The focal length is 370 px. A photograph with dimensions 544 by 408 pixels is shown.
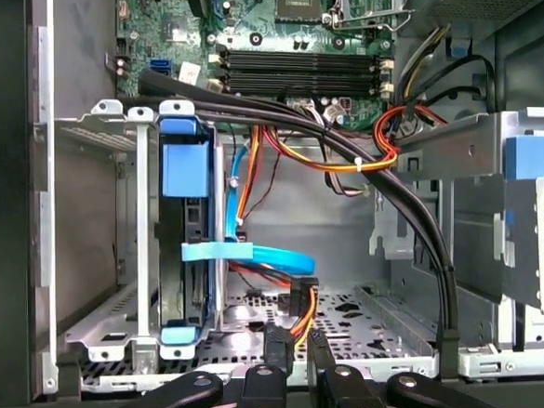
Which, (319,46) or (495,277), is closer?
(495,277)

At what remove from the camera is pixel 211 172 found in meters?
0.195

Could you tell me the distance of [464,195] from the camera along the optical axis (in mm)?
226

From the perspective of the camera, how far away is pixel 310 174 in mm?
350

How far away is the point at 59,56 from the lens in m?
0.223

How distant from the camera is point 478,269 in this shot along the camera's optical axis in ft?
0.699

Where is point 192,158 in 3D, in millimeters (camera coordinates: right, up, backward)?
(-40, 23, -185)

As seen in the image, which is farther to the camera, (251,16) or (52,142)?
(251,16)

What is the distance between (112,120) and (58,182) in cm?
6.3

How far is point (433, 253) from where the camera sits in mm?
222

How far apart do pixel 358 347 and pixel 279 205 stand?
157 mm

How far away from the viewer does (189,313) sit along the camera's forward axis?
191 mm

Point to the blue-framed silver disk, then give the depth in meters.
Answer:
[184, 253], 0.175 meters

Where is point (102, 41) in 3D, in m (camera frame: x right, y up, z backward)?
(-0.135, 0.130, -0.291)

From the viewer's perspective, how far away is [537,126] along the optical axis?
0.622 feet

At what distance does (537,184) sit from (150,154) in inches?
7.34

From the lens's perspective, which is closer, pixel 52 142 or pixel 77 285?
pixel 52 142

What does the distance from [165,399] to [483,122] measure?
0.209 meters
